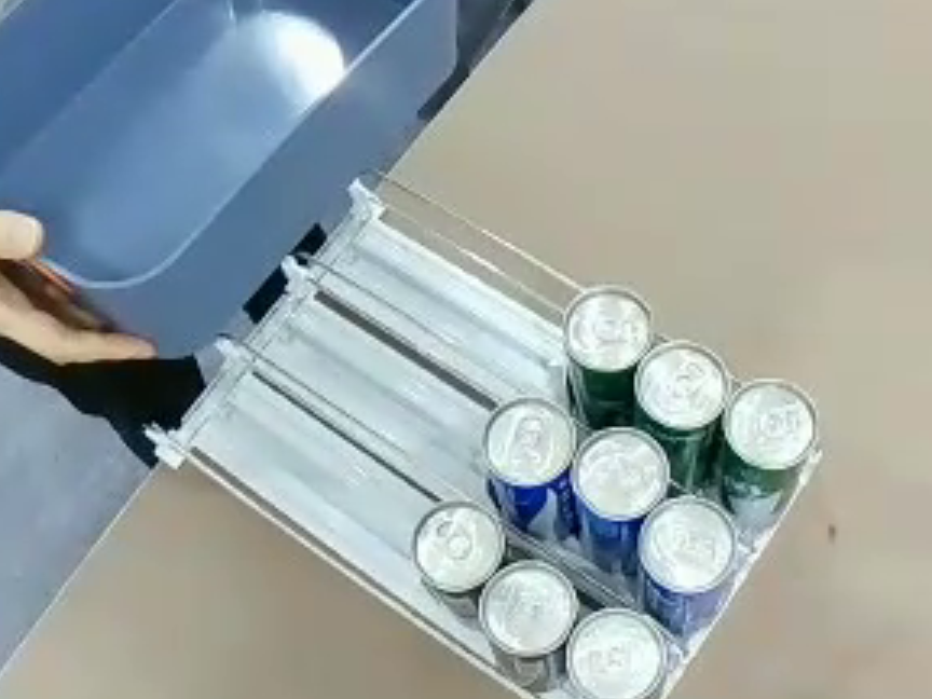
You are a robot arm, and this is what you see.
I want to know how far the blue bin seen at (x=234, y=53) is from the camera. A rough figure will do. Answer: ~674 mm
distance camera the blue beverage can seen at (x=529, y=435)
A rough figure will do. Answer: ~625 mm
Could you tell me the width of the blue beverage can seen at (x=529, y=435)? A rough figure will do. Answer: ~45 mm
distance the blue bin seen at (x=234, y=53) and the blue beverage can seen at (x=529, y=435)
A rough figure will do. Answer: ~291 mm
